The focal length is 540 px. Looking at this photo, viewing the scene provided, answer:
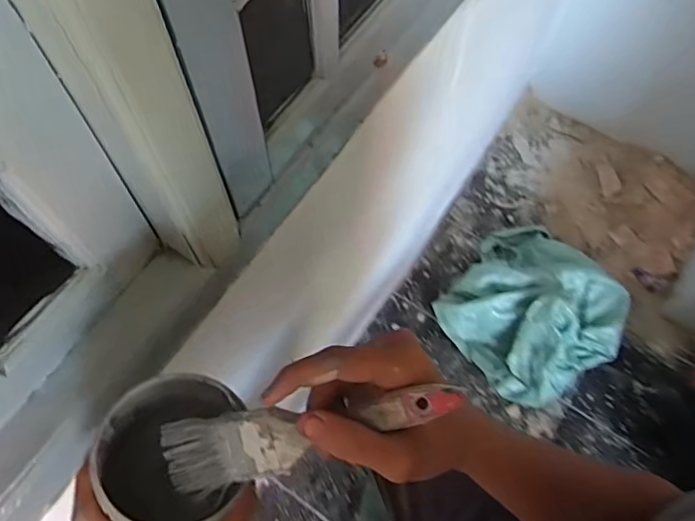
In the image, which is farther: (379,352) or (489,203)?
(489,203)

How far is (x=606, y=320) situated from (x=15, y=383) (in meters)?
1.45

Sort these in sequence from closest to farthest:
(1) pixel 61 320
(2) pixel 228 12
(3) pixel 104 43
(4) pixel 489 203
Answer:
1. (3) pixel 104 43
2. (2) pixel 228 12
3. (1) pixel 61 320
4. (4) pixel 489 203

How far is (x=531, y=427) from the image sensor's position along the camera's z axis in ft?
4.83

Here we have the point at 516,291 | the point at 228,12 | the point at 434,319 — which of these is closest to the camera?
the point at 228,12

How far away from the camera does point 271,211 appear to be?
541 millimetres

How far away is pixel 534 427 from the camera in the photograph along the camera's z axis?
1.47 meters

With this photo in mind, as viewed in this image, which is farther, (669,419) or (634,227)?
(634,227)

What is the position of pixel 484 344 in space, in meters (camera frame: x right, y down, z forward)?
(0.383, 0.236, 1.501)

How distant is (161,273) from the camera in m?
0.49

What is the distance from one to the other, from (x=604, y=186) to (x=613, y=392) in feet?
2.22

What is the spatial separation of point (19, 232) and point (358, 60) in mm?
359

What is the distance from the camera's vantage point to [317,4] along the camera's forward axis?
0.43 metres

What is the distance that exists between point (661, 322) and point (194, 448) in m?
1.69

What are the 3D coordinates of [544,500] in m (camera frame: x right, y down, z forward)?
(0.139, 0.170, 0.379)

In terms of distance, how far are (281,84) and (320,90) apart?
2.23 inches

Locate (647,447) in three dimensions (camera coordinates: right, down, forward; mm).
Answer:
(831, 519, 1491)

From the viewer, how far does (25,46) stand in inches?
10.24

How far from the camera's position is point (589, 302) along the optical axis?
1476 mm

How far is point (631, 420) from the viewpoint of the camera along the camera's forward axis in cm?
151.4

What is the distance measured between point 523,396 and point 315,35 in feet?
4.13

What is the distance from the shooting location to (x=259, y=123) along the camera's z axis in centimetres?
44.2

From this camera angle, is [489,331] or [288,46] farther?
[489,331]
